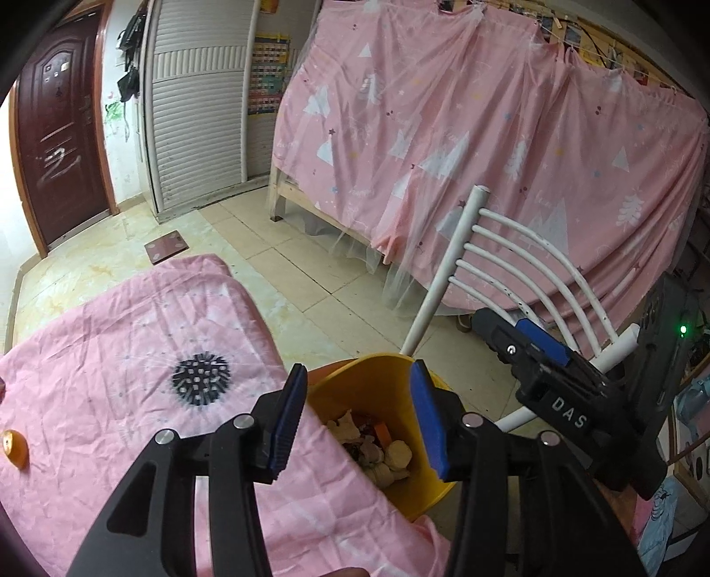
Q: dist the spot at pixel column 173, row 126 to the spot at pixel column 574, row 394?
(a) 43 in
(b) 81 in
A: b
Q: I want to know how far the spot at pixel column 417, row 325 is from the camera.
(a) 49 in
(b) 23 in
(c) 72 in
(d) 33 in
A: b
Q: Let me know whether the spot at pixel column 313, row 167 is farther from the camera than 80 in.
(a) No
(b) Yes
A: a
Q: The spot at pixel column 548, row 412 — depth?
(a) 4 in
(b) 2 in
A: a
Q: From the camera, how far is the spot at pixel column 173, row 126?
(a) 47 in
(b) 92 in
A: a
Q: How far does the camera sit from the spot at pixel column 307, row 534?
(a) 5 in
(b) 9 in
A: a
